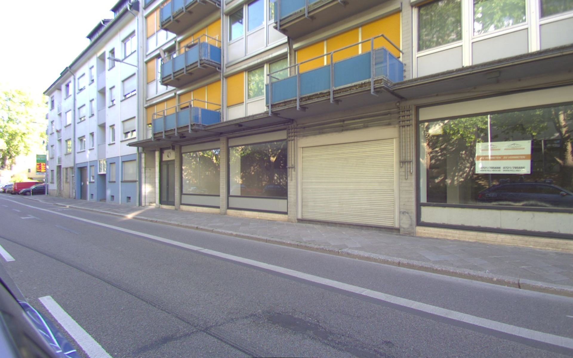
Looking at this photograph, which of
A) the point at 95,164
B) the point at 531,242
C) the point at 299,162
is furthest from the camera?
the point at 95,164

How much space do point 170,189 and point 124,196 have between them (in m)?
6.10

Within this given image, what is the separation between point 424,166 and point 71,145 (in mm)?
36861

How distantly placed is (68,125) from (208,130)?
26.7 meters

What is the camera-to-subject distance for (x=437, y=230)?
7.47 meters

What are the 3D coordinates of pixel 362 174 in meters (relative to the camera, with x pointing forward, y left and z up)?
(8.85, -2.40, 0.10)

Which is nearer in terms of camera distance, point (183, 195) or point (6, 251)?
point (6, 251)

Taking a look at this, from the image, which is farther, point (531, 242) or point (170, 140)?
point (170, 140)

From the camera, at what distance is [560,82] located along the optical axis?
597 cm

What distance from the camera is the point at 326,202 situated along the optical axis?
31.8 feet

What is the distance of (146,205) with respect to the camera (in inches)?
729

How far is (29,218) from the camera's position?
14.4m

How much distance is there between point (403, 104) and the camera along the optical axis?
7974 mm

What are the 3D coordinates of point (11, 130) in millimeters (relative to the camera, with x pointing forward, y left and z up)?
(71646, 65189, 11119)

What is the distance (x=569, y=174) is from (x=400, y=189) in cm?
1451

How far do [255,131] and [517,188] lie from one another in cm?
1602

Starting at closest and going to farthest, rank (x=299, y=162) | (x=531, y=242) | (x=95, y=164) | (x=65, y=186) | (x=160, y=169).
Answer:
(x=531, y=242) < (x=299, y=162) < (x=160, y=169) < (x=95, y=164) < (x=65, y=186)

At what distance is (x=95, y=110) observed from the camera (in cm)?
2487

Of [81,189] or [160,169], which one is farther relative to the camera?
[81,189]

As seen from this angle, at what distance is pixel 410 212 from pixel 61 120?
3987 cm

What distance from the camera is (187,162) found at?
52.7 feet

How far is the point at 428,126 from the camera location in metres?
8.41

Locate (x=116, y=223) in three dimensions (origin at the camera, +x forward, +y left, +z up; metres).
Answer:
(12.21, 6.80, -1.83)
